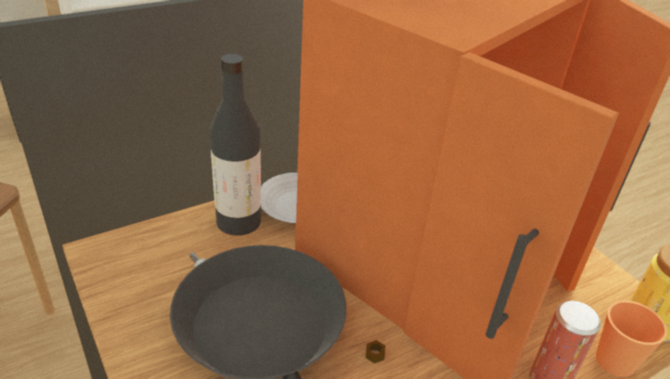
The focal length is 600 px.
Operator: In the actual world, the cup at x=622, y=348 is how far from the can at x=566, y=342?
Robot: That's roughly 116 millimeters.
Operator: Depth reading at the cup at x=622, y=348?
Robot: Maybe 785 millimeters.
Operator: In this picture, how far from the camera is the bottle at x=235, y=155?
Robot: I'd say 902 millimeters.
